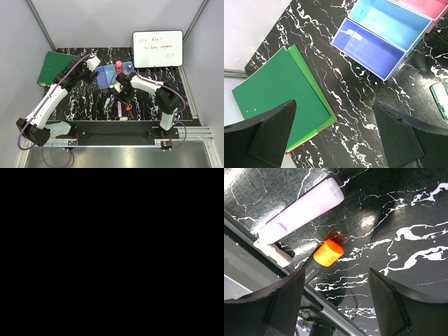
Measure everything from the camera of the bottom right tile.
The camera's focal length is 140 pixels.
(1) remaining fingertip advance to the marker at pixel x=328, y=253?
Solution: around 2.5 cm
